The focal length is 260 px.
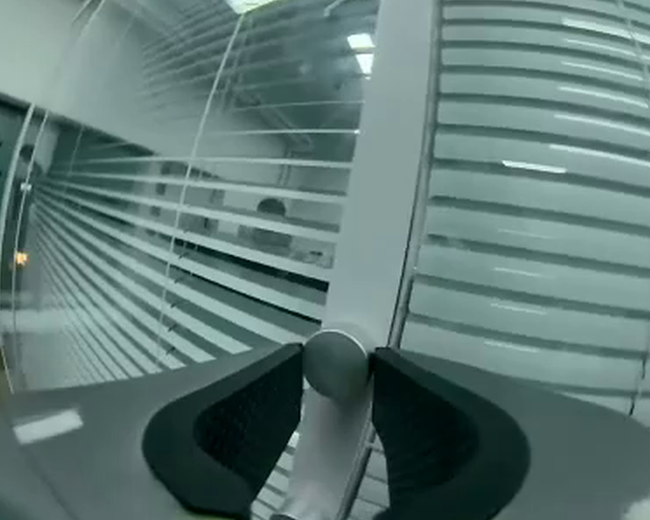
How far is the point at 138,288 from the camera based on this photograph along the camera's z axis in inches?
9.69

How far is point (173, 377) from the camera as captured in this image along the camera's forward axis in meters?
0.069

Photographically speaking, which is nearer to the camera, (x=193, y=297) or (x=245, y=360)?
(x=245, y=360)

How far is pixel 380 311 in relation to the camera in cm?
12.3

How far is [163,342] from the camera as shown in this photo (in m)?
0.225

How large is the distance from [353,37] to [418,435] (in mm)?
232

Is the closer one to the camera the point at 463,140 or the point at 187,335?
the point at 463,140

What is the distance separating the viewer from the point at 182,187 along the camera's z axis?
0.729ft

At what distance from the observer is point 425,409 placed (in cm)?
7.1

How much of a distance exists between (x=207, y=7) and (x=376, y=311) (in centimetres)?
41.0

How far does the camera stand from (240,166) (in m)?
0.193

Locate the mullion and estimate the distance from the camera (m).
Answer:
[378, 138], 0.116 m

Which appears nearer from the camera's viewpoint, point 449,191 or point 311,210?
point 449,191

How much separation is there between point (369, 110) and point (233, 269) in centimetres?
14.1

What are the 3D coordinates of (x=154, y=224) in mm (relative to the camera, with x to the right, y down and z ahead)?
(-170, -32, 239)

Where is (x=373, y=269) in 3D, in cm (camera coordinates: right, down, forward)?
(2.1, 0.4, 11.5)

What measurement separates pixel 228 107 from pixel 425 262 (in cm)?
20.9

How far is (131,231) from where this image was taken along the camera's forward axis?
26.0 cm
